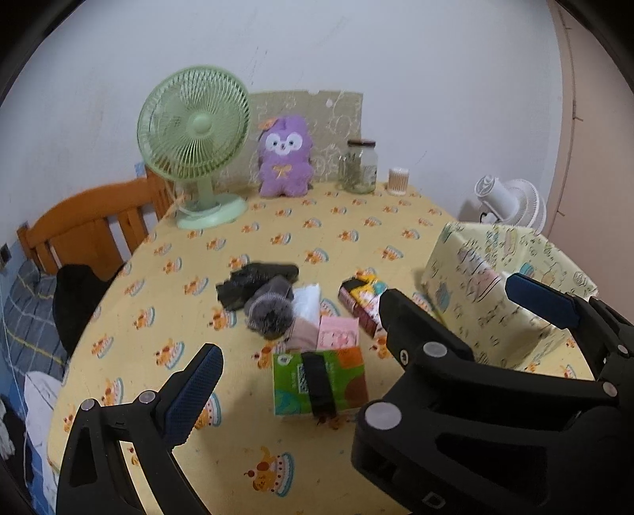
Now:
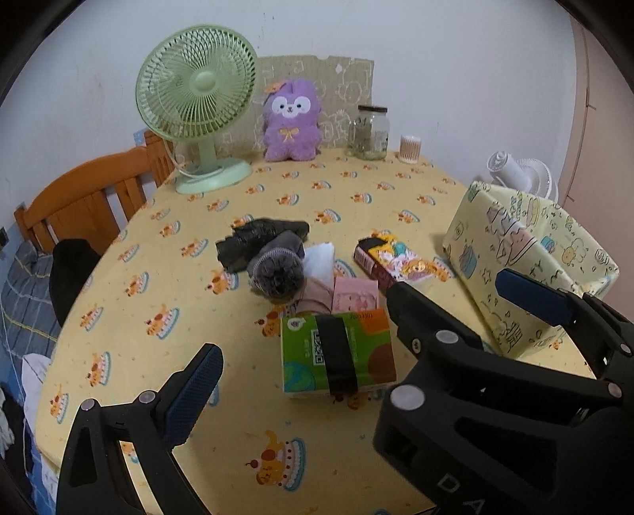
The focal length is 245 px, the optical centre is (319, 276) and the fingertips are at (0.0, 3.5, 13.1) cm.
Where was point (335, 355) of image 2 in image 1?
[317, 384]
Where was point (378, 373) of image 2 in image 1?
[353, 400]
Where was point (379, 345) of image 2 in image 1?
[354, 376]
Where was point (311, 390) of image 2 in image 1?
[298, 413]
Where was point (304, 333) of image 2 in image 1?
[291, 367]
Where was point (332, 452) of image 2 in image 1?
[316, 464]
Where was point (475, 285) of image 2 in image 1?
[449, 318]
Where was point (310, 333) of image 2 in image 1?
[296, 368]
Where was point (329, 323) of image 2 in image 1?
[312, 359]
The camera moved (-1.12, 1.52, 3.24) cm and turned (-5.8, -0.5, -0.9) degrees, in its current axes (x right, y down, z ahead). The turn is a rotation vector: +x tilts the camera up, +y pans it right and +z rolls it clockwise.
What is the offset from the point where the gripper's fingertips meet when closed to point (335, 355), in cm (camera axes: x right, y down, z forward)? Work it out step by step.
Match in image 1: (317, 384)
Lens distortion: too large to triangulate
Depth ≈ 14.7 cm
Right of the camera ≈ 1.0 cm
Down from the camera ≈ 4.9 cm
Offset = (right, down, depth) - fingertips = (1.0, 4.9, 14.7) - (0.0, 3.5, 13.1) = (1.0, 1.4, 1.6) cm
If I closed now, would that point be between the fingertips? maybe
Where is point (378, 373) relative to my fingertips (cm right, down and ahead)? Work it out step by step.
Match in image 1: (353, 400)
Lens distortion: large, but it mostly cancels out here
Without the rotation = (353, 400) rotated by (5.8, 0.5, 0.9) degrees = (352, 371)
Shift in x = 352 - 378 = -26 px
Pixels from centre = 352 - 319 = 33 px
Depth = (focal length * move right - pixels from centre * move ahead) / shift = (245 * (-1.12) - 33 * 3.24) / (-26) = (-274.4 - 106.92) / (-26) = -381.32 / (-26) = 14.7 cm
Right of the camera ≈ 3.8 cm
Down from the camera ≈ 6.3 cm
Offset = (right, down, depth) - fingertips = (3.8, 6.3, 14.7) - (0.0, 3.5, 13.1) = (3.8, 2.8, 1.6) cm
If I closed now, would that point be between the fingertips? no
